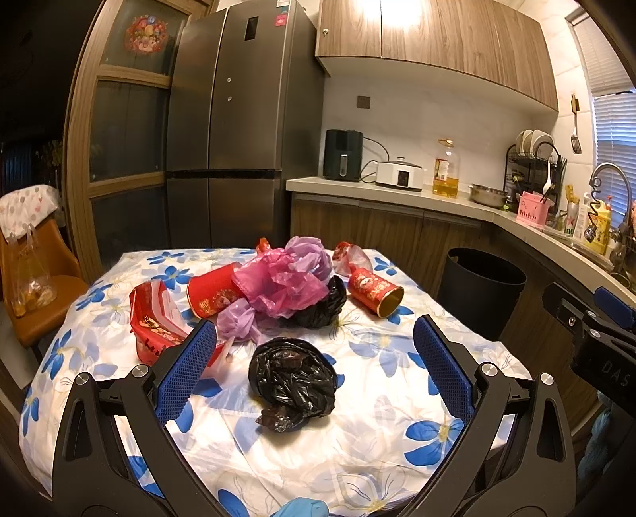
| pink bag pixel | x=282, y=282 |
| measured distance the point at x=296, y=436 to the point at x=271, y=219 (mm) | 928 |
| pixel of the tabletop | x=398, y=410 |
| measured distance the point at x=492, y=243 to the point at x=487, y=259 (mm) | 472 |
